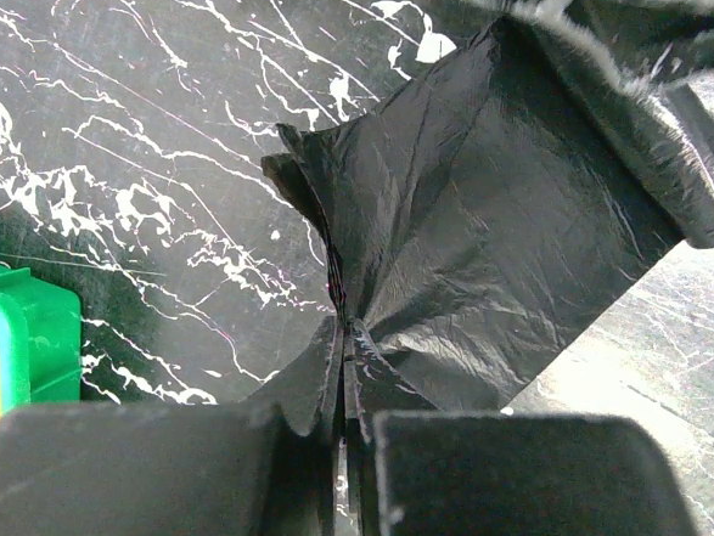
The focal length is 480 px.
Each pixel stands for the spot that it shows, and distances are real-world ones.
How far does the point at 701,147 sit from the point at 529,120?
6.2 cm

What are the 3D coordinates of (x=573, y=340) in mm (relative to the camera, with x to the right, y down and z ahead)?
(100, 34, 220)

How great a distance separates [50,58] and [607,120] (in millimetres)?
305

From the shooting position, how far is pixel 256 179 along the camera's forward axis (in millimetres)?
255

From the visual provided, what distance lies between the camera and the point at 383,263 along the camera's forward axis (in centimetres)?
22.8

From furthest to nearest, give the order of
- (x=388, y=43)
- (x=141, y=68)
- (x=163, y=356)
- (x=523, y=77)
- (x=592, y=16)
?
(x=163, y=356)
(x=141, y=68)
(x=388, y=43)
(x=523, y=77)
(x=592, y=16)

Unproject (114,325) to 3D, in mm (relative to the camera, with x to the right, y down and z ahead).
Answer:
(-162, 38, 313)

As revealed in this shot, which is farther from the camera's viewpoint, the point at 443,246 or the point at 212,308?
the point at 212,308

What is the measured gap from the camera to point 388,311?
234 mm

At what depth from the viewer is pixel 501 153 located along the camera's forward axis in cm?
20.6

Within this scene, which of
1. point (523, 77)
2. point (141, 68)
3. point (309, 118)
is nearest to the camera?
point (523, 77)

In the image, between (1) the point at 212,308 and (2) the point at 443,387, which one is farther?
(1) the point at 212,308

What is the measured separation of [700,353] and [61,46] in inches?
14.64

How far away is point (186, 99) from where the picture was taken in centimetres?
25.7

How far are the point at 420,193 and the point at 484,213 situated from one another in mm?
30

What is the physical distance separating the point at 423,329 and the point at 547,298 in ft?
0.19

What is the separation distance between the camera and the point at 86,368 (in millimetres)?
332

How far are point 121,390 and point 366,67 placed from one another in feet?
0.88

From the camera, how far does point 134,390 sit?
1.057ft

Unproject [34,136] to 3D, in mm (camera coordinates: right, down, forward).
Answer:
(-207, -84, 297)

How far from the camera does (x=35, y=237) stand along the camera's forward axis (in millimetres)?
318

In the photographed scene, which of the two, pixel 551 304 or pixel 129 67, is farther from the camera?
pixel 129 67

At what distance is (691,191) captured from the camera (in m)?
0.17
